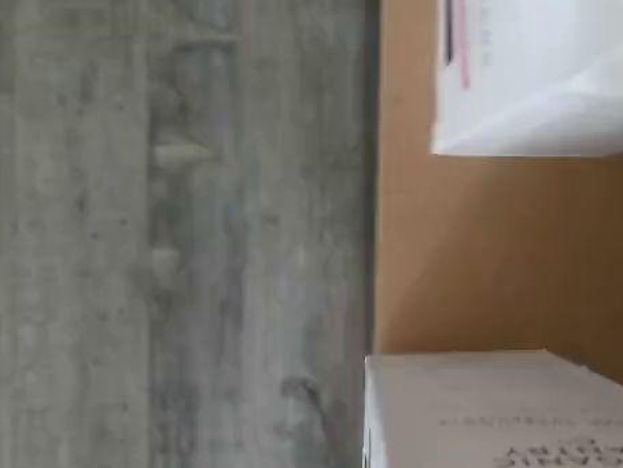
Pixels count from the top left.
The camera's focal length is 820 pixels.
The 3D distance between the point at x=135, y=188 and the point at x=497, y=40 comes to 20.5 centimeters.
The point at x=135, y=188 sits 36.5 centimeters from the camera.
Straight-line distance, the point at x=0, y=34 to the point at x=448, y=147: 20.1 centimeters.
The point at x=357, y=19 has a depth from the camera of 37.0 centimeters.
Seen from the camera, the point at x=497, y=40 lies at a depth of 20.3 centimeters.
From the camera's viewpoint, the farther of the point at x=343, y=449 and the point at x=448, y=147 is the point at x=343, y=449.
